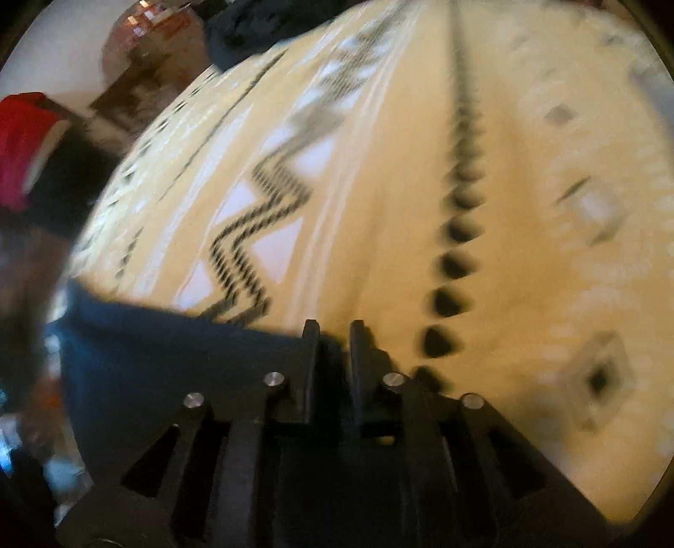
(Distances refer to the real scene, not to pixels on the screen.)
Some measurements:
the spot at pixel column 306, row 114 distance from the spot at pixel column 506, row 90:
196mm.
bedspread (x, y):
column 379, row 168
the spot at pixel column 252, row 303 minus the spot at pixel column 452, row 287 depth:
45mm.
